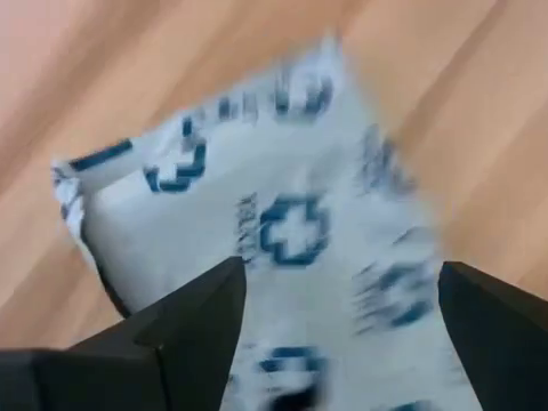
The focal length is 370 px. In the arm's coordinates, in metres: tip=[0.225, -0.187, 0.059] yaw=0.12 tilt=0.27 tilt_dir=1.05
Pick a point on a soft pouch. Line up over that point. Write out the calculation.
Soft pouch: at (282, 239)
Going straight down, the gripper lands at: (313, 237)
Offset right in the image ≈ -0.014 m
Offset up in the image ≈ 0.000 m
Image right, in the arm's axes = (cos(yaw), sin(yaw)) = (cos(0.12), sin(0.12)) = (0.993, 0.120)
Image up, in the arm's axes = (-sin(yaw), cos(yaw)) = (-0.120, 0.993)
Move = offset right × image right + offset up × image up = -0.014 × (0.993, 0.120) + 0.000 × (-0.120, 0.993) = (-0.014, -0.002) m
Goal = tip + move = (0.225, -0.187) + (-0.014, -0.002) = (0.211, -0.189) m
Length of the move = √((-0.014)² + (-0.002)²) = 0.014 m
Lined up already (within 0.02 m)? 0.014 < 0.02, so yes
